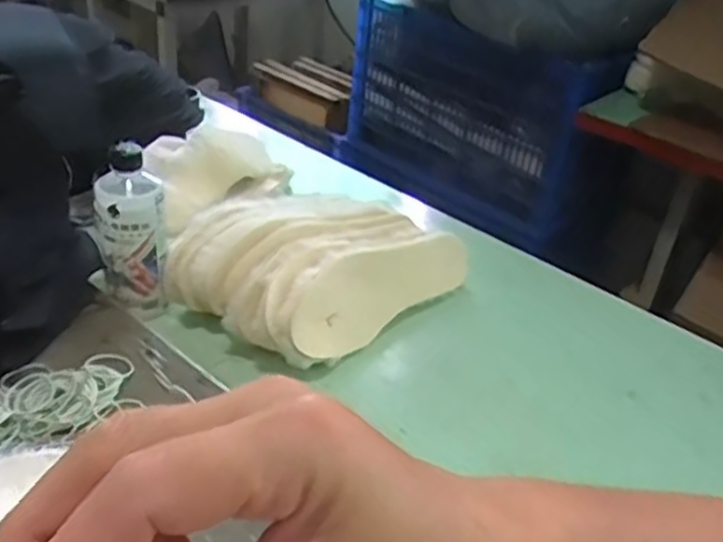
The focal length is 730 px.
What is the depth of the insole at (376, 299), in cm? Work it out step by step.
Opposite edges: (292, 341), (456, 236)
Actual span ≈ 22.2 cm
Span in the image = √((456 - 292)² + (341 - 236)²) = 195 px
Depth = focal length × actual span / span in the image = 730 × 22.2 / 195 = 83.1 cm
